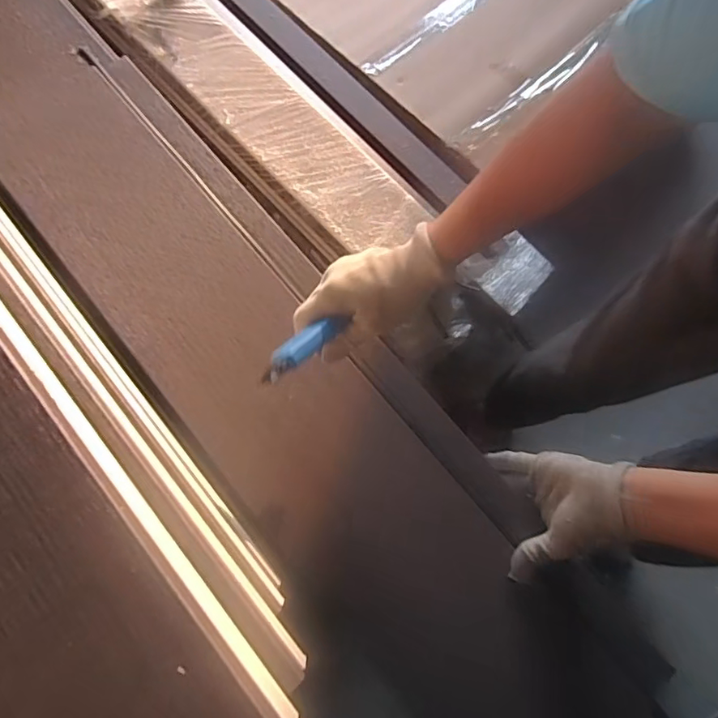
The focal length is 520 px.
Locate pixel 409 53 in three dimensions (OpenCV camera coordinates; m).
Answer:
(0.102, -0.655, 1.121)

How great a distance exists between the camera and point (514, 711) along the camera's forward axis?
1.08m

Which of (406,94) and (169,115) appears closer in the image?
(169,115)

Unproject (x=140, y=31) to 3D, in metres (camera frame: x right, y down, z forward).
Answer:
(-0.360, -0.538, 0.810)

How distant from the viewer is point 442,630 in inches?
45.85

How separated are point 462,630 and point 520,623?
0.12 meters

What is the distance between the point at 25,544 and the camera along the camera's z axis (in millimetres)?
182

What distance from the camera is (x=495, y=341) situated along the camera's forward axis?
1020 mm

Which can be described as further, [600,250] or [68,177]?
[600,250]

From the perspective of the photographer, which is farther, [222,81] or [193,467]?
[222,81]

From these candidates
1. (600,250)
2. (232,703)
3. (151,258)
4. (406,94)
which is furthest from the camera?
(600,250)

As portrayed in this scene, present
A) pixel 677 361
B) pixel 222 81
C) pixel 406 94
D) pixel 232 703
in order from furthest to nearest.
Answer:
pixel 406 94 → pixel 222 81 → pixel 677 361 → pixel 232 703

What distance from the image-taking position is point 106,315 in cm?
53.8

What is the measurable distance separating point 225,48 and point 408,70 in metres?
0.43

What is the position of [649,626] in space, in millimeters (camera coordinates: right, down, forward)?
(578, 538, 1148)

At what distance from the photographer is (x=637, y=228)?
119.4 centimetres

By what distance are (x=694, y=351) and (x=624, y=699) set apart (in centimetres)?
79.7

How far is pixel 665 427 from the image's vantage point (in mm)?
1133

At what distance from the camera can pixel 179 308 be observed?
0.55 m

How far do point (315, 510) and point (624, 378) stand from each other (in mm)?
440

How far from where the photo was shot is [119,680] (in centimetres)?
17.8

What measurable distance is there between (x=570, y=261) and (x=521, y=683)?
2.931ft

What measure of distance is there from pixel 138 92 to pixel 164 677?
25.85 inches
